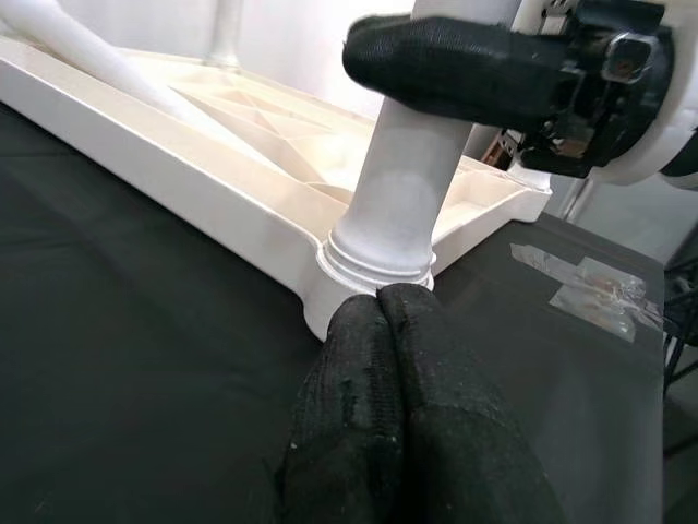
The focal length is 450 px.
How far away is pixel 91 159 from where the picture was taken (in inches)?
11.14

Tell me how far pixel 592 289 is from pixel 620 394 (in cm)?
14.4

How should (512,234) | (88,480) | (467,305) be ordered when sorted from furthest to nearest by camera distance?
1. (512,234)
2. (467,305)
3. (88,480)

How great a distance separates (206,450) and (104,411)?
36 mm

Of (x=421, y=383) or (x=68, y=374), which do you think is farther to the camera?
(x=68, y=374)

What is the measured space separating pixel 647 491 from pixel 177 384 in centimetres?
18.1

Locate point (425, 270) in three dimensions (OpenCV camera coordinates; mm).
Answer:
(29, 3, 181)

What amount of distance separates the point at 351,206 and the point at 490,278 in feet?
0.567

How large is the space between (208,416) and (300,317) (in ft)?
0.215

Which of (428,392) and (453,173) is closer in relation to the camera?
(428,392)

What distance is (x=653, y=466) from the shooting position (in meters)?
0.184

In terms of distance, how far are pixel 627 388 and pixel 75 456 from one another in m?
0.247

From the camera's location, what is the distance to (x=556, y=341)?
10.24 inches

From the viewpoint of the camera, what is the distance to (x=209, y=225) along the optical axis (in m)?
0.232

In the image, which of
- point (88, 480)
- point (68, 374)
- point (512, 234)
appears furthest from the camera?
point (512, 234)

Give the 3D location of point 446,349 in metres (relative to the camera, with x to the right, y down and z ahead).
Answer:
(0.014, 0.013, 0.068)

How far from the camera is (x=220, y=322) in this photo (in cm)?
19.1

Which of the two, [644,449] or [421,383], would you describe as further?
[644,449]

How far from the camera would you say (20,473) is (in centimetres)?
12.0

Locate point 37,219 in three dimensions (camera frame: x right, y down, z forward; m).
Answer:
(-0.159, -0.022, 0.223)

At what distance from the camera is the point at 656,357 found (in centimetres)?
27.6

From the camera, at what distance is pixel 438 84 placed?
12.3 centimetres

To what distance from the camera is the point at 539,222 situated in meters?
0.477
